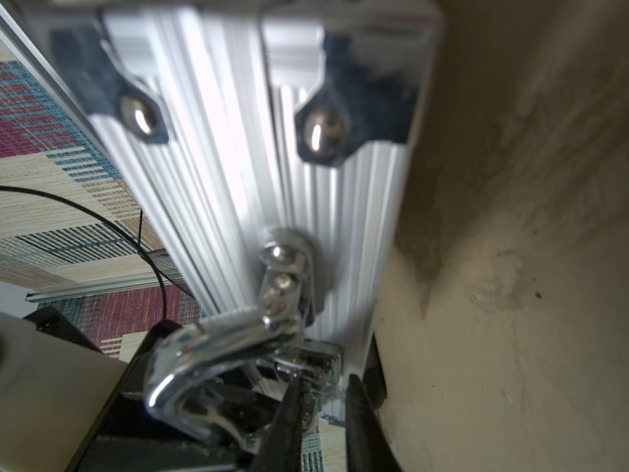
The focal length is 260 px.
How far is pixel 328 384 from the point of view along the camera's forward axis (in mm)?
107

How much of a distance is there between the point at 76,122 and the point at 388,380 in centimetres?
55.9

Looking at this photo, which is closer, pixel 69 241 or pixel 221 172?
pixel 221 172

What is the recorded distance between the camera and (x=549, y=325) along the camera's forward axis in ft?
0.346

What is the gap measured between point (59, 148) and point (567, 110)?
0.643 metres

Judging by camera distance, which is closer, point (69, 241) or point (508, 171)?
point (508, 171)

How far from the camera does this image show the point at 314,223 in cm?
6.8

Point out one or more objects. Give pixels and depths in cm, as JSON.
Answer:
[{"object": "ribbed silver case", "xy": [237, 183], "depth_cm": 6.4}]

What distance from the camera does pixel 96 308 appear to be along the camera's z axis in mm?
865

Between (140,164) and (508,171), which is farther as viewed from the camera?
(508,171)

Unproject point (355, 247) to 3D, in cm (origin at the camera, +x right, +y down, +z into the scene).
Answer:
(1.1, 0.3, 7.2)

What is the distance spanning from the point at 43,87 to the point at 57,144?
5.27 inches

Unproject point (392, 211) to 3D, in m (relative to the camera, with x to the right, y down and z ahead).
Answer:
(0.019, -0.006, 0.064)

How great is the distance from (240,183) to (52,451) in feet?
0.472

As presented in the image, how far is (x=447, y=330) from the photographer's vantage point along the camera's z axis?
185 millimetres

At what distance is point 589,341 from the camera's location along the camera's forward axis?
0.298 ft

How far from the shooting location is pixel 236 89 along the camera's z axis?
0.051 metres

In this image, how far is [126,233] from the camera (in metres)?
0.678
